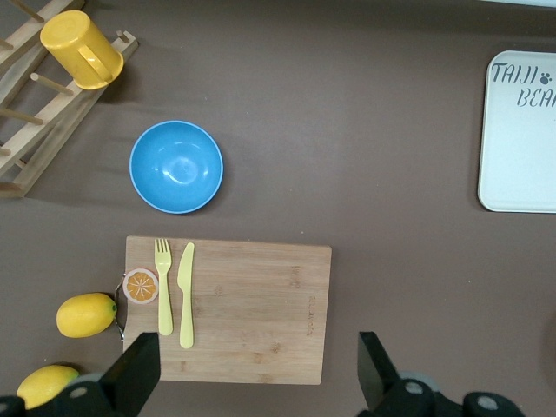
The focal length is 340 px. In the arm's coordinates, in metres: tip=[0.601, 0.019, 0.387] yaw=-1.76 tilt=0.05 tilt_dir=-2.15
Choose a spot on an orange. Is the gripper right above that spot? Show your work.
Orange: at (140, 286)
Going straight down, the gripper lands at: (263, 224)
Gap right in the picture ≈ -0.199 m
Gap up in the picture ≈ -0.090 m
Picture right, in the arm's axes = (cos(yaw), sin(yaw)) = (cos(-1.76), sin(-1.76)) = (-0.188, -0.982)
Picture up, in the arm's axes = (-sin(yaw), cos(yaw)) = (0.982, -0.188)
Move = gap right * picture right + gap up * picture up = -0.199 * (-0.188, -0.982) + (-0.090) * (0.982, -0.188) = (-0.051, 0.212) m
New position = tip + move = (0.601, 0.019) + (-0.051, 0.212) = (0.550, 0.231) m
Length of the move = sqrt((-0.051)^2 + 0.212^2) = 0.218 m
Lined up (within 0.02 m)? 0.218 >= 0.02, so no
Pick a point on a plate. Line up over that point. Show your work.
Plate: at (176, 165)
Going straight down, the gripper lands at: (263, 224)
Gap right in the picture ≈ -0.133 m
Gap up in the picture ≈ 0.100 m
Picture right, in the arm's axes = (cos(yaw), sin(yaw)) = (cos(-1.76), sin(-1.76)) = (-0.188, -0.982)
Picture up, in the arm's axes = (-sin(yaw), cos(yaw)) = (0.982, -0.188)
Move = gap right * picture right + gap up * picture up = -0.133 * (-0.188, -0.982) + 0.100 * (0.982, -0.188) = (0.123, 0.112) m
New position = tip + move = (0.601, 0.019) + (0.123, 0.112) = (0.724, 0.131) m
Length of the move = sqrt(0.123^2 + 0.112^2) = 0.166 m
Lined up already (within 0.02 m)? 0.166 >= 0.02, so no
